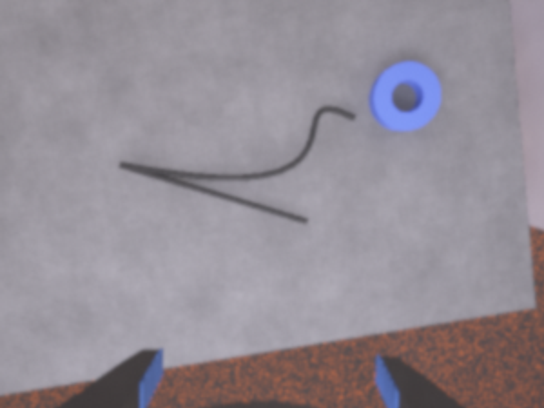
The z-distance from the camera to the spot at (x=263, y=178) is 42.5 cm.
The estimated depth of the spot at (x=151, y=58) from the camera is 40.4 cm.
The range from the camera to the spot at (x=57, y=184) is 42.4 cm.
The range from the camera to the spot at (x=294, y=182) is 42.6 cm.
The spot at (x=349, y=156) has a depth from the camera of 42.3 cm.
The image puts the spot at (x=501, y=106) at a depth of 41.6 cm.
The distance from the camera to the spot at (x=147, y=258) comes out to 43.8 cm.
